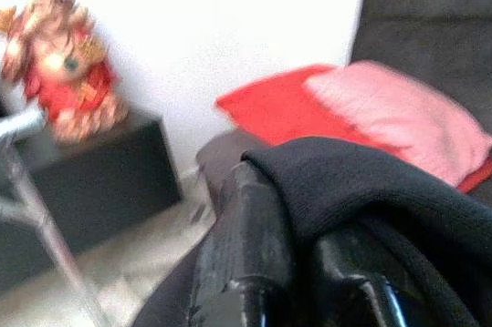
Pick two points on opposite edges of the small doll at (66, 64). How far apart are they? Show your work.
True size ≈ 25.5 cm
Endpoints: (23, 81), (106, 50)
Size in pixels = sqrt((106 - 23)^2 + (81 - 50)^2) = 89 px
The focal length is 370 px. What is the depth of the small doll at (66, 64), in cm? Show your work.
Distance = focal length * true size / size in pixels = 370 * 25.5 / 89 = 106.0 cm
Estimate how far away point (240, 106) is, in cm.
100.5
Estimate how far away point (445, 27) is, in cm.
89.0
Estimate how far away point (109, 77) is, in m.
1.18
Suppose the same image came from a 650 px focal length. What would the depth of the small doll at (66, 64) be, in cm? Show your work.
Distance = focal length * true size / size in pixels = 650 * 25.5 / 89 = 186.2 cm
